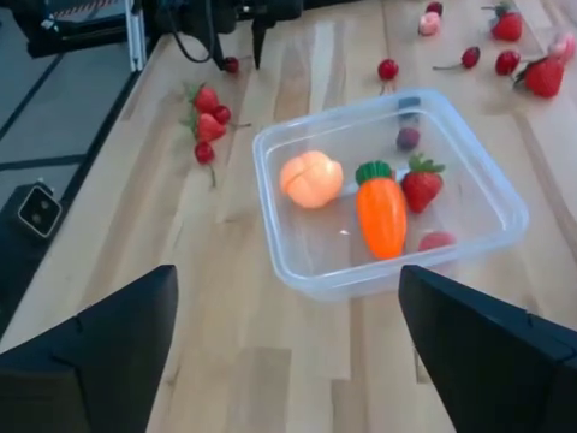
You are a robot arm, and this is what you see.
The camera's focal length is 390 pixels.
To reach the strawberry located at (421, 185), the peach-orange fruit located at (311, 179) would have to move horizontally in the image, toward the right.
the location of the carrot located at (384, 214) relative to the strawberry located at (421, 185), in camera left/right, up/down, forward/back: 3.6 centimeters left, 2.4 centimeters down and 1.6 centimeters back
